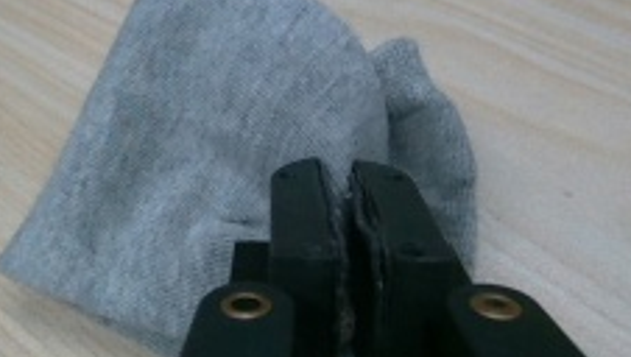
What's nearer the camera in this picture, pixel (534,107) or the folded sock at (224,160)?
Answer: the folded sock at (224,160)
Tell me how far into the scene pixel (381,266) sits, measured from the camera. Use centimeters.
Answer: about 7.3 centimetres
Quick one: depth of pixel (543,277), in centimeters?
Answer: about 12.3 centimetres
